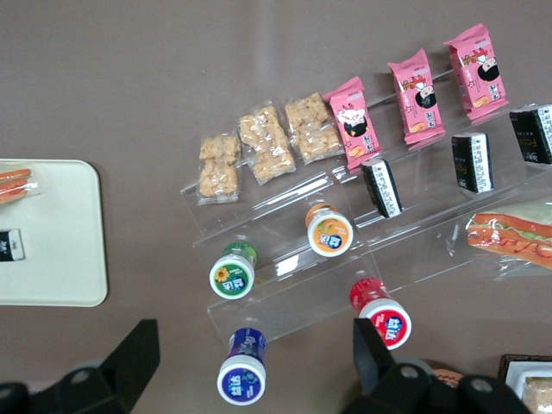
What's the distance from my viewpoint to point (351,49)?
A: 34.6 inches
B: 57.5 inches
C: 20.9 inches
C
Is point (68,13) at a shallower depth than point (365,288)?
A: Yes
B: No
B
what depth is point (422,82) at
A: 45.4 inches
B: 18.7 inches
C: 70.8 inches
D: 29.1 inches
B
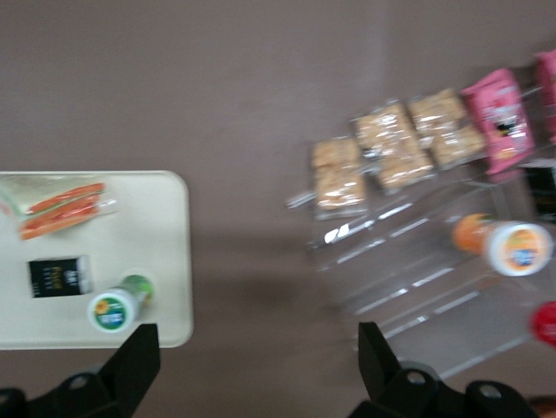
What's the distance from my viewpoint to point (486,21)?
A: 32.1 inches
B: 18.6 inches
B
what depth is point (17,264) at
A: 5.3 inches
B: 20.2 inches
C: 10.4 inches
B
